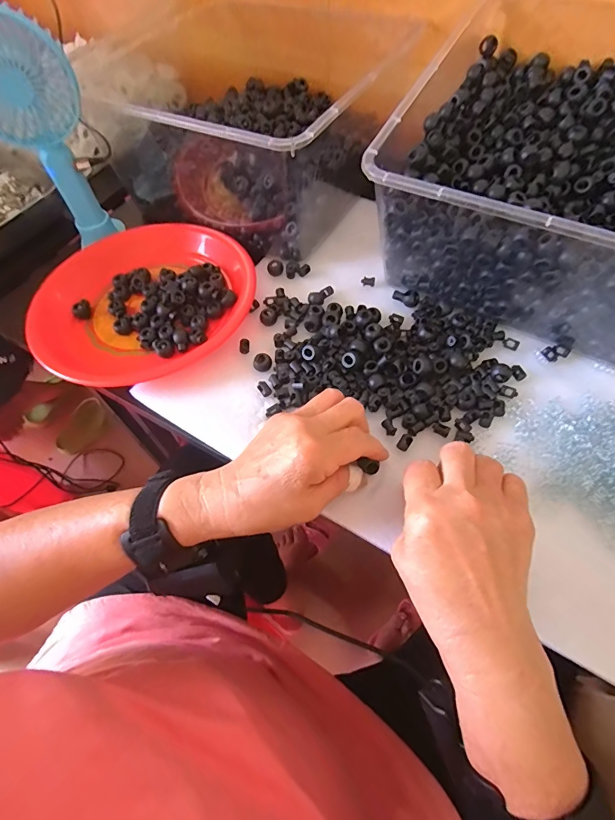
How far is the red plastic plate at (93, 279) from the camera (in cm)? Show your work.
Edges: (28, 349), (251, 258)
True size ≈ 25.4 cm
Size in the image = √((251 − 28)² + (349 − 258)²) = 241 px
Focal length ≈ 420 px
Depth = focal length × true size ÷ size in the image = 420 × 25.4 ÷ 241 = 44.3 cm
